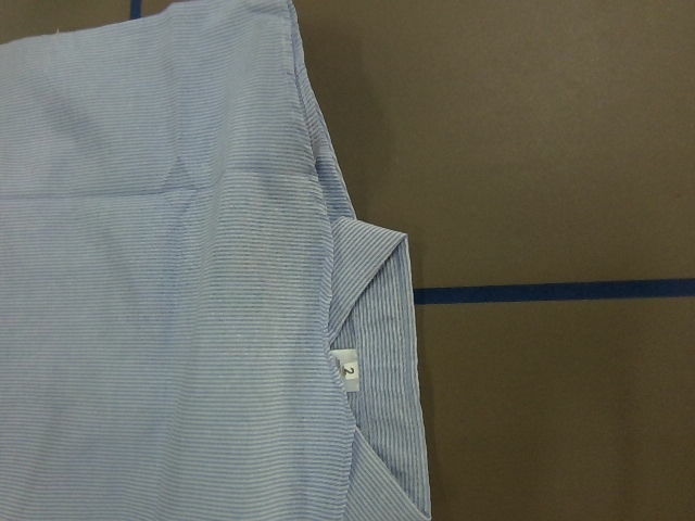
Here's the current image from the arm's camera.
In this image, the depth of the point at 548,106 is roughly 306 mm.
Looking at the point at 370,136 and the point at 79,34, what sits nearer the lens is the point at 370,136.
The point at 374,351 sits 304 mm from the camera.
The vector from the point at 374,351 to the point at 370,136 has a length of 139 mm.
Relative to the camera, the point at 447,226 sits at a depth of 308 mm.
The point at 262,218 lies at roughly 315 mm from the camera.
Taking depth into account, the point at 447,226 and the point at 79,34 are 330 mm apart.
